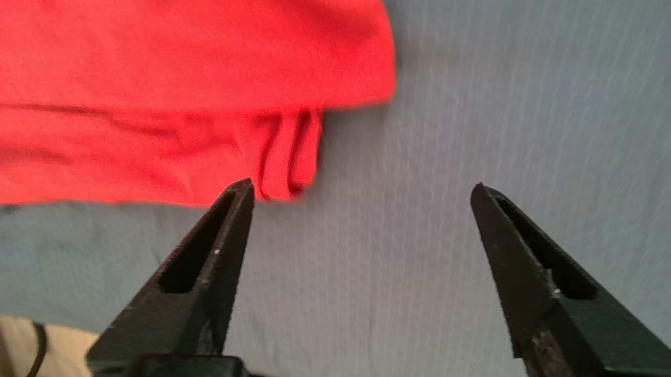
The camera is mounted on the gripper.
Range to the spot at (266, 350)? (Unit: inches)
~10.0 in.
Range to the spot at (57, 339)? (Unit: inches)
~49.1 in.
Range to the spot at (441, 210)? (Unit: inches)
~7.1 in.
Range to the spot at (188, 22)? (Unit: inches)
~6.3 in.
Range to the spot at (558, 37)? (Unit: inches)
~5.9 in.
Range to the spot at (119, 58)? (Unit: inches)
~7.1 in.
